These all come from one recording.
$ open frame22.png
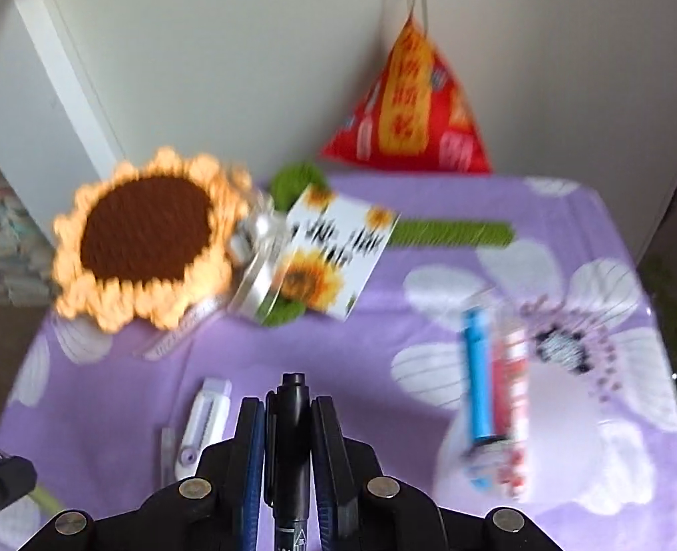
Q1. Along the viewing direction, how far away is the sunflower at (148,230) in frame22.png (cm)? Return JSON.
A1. {"value_cm": 30.7}

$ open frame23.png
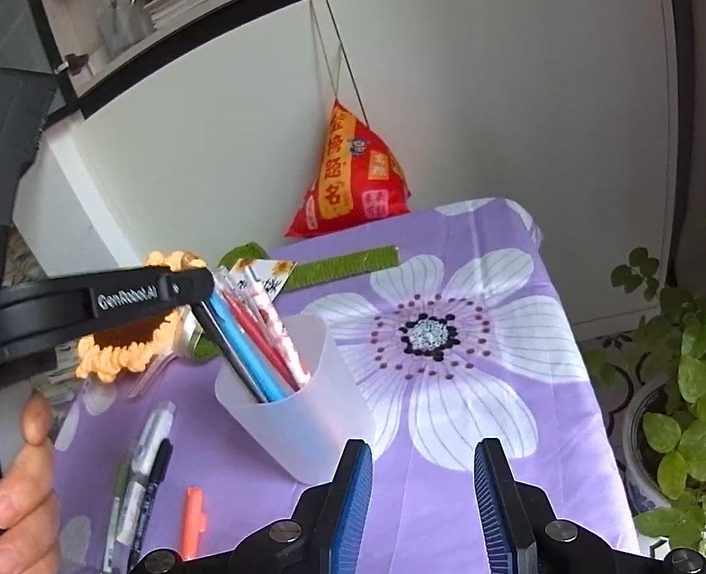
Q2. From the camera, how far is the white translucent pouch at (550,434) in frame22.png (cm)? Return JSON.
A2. {"value_cm": 23.9}

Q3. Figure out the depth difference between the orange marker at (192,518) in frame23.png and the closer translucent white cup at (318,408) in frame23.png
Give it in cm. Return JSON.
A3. {"value_cm": 4.4}

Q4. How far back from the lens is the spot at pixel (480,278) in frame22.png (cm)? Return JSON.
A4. {"value_cm": 32.9}

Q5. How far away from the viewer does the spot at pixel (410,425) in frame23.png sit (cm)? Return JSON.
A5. {"value_cm": 27.6}

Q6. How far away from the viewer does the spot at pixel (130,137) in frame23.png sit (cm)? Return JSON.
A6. {"value_cm": 67.3}

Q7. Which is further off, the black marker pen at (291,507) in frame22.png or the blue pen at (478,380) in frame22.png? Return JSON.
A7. {"value": "blue pen"}

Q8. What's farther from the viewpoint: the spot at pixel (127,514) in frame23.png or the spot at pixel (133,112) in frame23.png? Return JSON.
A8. {"value": "spot at pixel (133,112) in frame23.png"}

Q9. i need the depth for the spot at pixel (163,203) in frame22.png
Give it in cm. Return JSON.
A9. {"value_cm": 32.4}

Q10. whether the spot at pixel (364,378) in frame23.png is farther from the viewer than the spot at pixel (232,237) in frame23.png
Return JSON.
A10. {"value": false}

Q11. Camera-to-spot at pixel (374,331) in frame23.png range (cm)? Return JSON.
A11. {"value_cm": 36.4}

